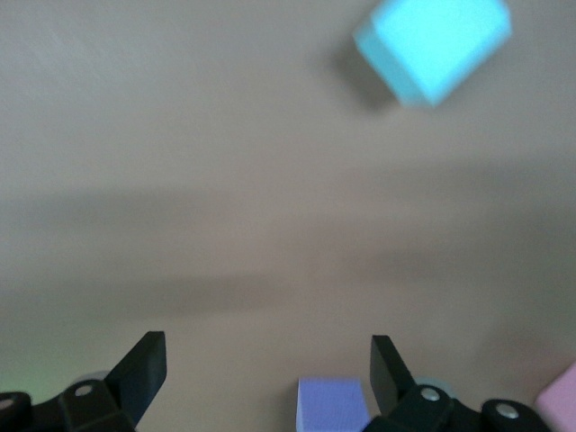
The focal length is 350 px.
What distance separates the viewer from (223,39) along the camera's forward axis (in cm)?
25.2

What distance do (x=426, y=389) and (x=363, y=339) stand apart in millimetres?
240

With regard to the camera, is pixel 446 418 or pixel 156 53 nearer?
pixel 446 418

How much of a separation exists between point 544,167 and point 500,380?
0.722 feet

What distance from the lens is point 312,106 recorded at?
268 millimetres

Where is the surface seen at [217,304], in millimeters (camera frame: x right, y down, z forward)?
(-67, 78, 319)

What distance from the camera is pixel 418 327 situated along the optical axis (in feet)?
1.093

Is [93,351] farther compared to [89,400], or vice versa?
[93,351]

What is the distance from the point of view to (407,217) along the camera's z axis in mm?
298

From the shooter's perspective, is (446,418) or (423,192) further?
(423,192)

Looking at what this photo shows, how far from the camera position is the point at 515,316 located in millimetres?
333

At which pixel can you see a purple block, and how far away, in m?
(331, 405), 0.318 m

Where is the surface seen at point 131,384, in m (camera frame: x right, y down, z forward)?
(-0.055, 0.057, 0.119)

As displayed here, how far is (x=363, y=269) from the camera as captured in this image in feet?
1.025

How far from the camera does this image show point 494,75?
10.39 inches

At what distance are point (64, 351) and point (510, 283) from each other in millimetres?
426

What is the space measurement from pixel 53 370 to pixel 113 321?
8.7 cm

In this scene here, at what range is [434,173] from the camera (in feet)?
0.940
